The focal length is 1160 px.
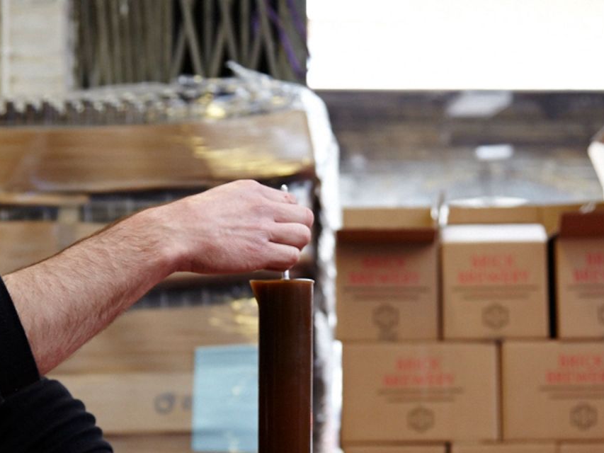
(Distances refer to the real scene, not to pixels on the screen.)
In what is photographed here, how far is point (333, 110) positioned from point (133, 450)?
500 centimetres

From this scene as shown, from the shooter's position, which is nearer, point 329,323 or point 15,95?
point 329,323

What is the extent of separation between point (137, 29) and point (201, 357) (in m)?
1.32

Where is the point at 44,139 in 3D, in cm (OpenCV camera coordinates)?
(-59, -20, 263)

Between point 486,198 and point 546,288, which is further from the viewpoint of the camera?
point 486,198

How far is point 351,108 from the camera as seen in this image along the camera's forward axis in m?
7.42

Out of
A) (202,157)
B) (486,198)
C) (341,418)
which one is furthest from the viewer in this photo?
(486,198)

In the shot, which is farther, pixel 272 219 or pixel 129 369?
pixel 129 369

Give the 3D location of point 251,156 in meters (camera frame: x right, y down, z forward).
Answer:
(-0.11, -0.16, 2.60)

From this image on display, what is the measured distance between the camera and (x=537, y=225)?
3.19m

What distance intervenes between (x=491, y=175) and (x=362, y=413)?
4856 millimetres

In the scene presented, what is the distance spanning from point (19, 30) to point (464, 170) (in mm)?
4582

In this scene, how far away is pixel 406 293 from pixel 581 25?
40.1 inches

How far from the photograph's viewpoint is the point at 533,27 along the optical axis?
351 cm

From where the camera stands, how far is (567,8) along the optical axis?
11.4ft

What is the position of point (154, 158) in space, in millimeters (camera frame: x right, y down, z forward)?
(-335, -156, 2624)

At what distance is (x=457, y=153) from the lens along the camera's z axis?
25.1ft

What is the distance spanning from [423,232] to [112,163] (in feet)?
2.81

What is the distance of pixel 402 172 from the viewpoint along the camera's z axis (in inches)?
299

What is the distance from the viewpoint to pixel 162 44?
3.50 meters

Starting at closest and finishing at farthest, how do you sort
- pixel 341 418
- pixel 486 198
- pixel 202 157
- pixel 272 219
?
pixel 272 219, pixel 202 157, pixel 341 418, pixel 486 198

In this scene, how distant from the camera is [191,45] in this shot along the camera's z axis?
3.48 metres

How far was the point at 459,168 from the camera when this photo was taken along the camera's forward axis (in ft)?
25.3
